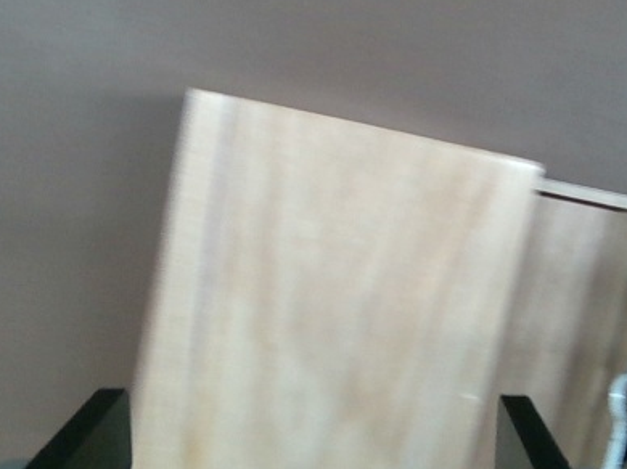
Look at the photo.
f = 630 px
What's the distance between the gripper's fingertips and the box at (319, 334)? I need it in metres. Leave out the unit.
0.302
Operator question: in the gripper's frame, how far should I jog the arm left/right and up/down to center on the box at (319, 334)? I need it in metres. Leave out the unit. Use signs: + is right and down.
(-0.016, 0.068)
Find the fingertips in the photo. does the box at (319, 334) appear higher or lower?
higher
